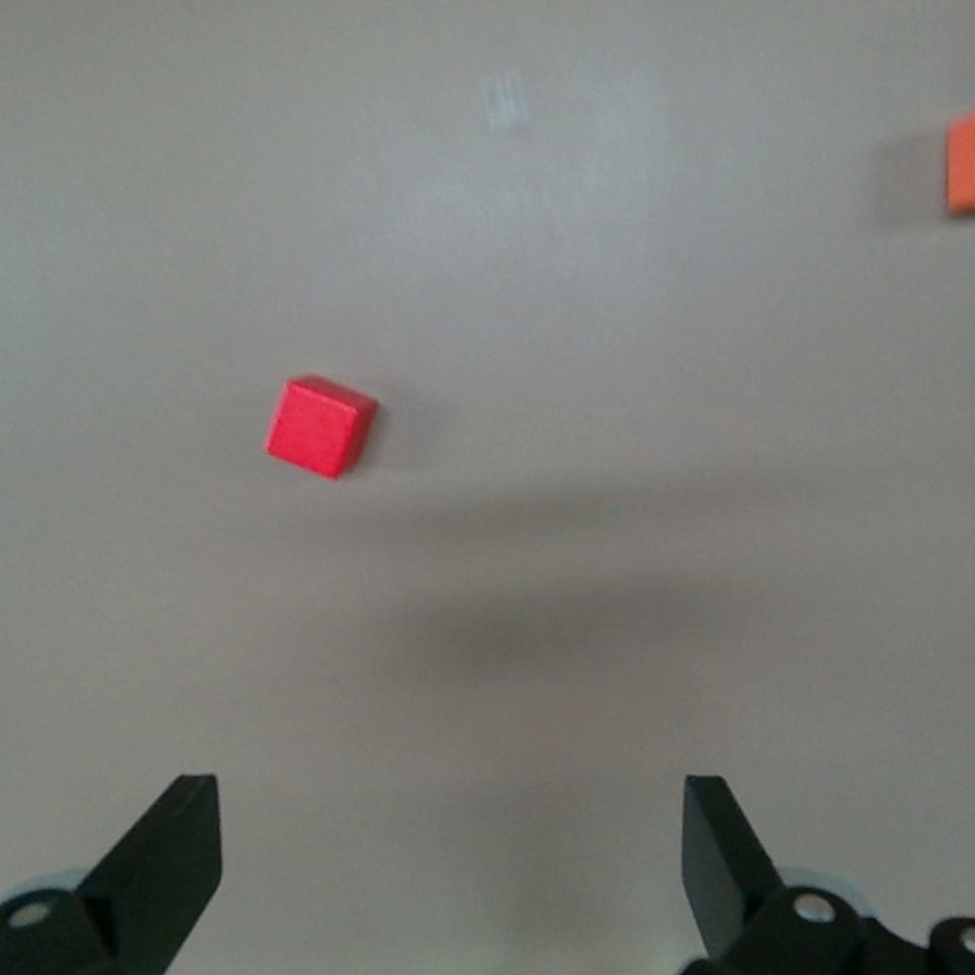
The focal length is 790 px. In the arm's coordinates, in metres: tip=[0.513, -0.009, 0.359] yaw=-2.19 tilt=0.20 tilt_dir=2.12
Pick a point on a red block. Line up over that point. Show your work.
Red block: pixel (323, 417)
Where the gripper would land: (531, 440)
Error right in the image ≈ -0.123 m
Error up in the image ≈ 0.025 m
Image right, in the arm's axes = (cos(yaw), sin(yaw)) = (cos(-2.19), sin(-2.19)) = (-0.580, -0.814)
Image up, in the arm's axes = (-sin(yaw), cos(yaw)) = (0.814, -0.580)
Move = error right × image right + error up × image up = -0.123 × (-0.580, -0.814) + 0.025 × (0.814, -0.580) = (0.092, 0.086) m
New position = tip + move = (0.513, -0.009) + (0.092, 0.086) = (0.605, 0.077) m
Length of the move = √(0.092² + 0.086²) = 0.126 m
Lined up to begin with (within 0.02 m)? 0.126 ≥ 0.02, so no
